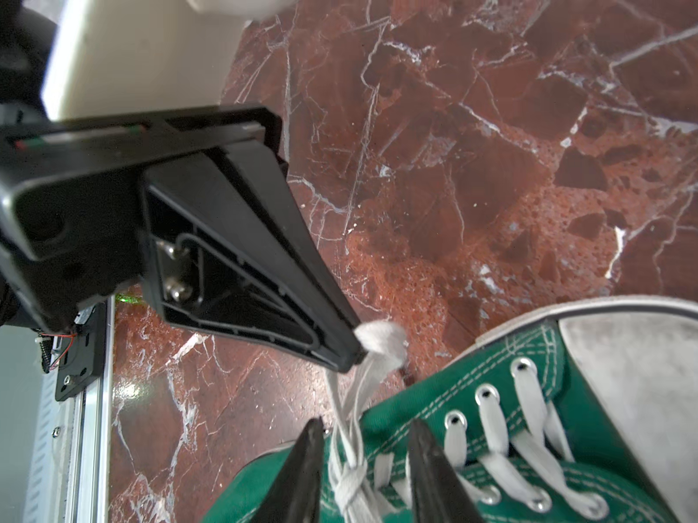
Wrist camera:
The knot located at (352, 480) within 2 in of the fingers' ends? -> Yep
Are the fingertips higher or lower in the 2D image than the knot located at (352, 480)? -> Higher
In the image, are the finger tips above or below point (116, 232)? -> Below
